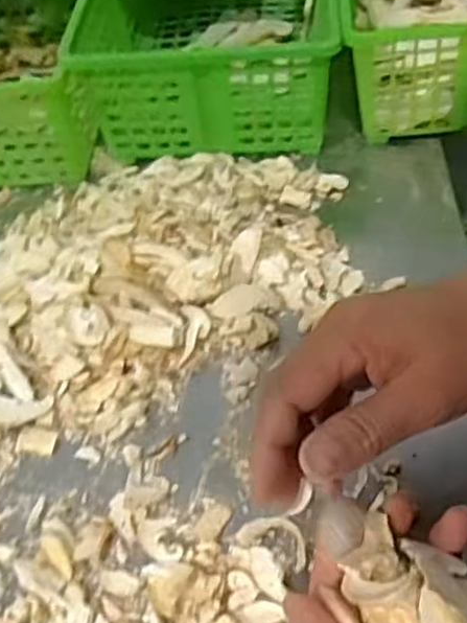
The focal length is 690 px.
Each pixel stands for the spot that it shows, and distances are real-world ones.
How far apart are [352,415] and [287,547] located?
12.1 centimetres

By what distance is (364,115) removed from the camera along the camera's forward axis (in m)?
0.58

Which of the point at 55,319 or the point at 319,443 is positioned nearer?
the point at 319,443

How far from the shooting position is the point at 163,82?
1.818 ft

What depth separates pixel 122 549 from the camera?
38.4 cm

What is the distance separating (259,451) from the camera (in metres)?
0.29

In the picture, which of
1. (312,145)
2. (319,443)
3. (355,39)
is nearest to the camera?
(319,443)

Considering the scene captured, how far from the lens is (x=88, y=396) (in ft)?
1.49

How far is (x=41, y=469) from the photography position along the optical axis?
0.43m

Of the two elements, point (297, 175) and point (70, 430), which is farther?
point (297, 175)

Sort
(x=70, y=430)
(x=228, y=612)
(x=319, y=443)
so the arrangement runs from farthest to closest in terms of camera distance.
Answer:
(x=70, y=430)
(x=228, y=612)
(x=319, y=443)

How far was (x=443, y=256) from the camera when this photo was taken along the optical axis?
0.53 meters

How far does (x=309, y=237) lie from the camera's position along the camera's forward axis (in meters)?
0.51

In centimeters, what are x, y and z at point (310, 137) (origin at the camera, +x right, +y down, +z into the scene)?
(6.7, -14.7, 59.3)

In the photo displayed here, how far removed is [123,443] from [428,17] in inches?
17.03

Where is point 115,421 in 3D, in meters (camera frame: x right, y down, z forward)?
(-0.073, 0.070, 0.437)

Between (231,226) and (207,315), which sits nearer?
(207,315)

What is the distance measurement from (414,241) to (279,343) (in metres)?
0.16

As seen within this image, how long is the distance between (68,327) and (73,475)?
100 millimetres

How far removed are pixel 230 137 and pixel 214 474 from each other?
0.31 m

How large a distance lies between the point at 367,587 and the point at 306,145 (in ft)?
1.35

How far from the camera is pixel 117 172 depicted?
607 mm

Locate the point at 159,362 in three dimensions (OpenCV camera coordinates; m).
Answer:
(-0.048, 0.034, 0.460)
